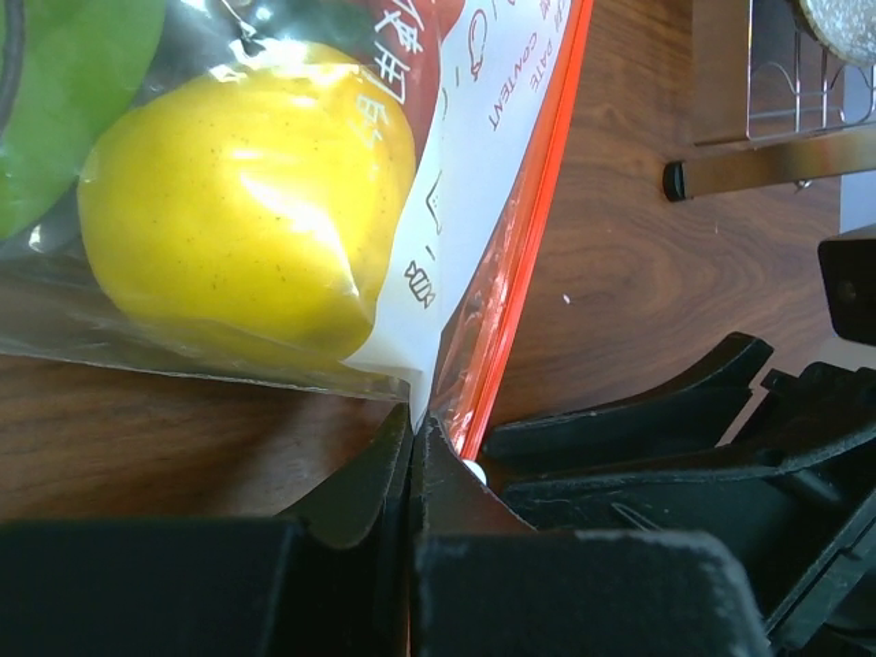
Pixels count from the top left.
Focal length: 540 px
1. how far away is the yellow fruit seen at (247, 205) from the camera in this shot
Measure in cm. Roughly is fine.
10
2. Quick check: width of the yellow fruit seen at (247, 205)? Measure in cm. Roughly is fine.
6
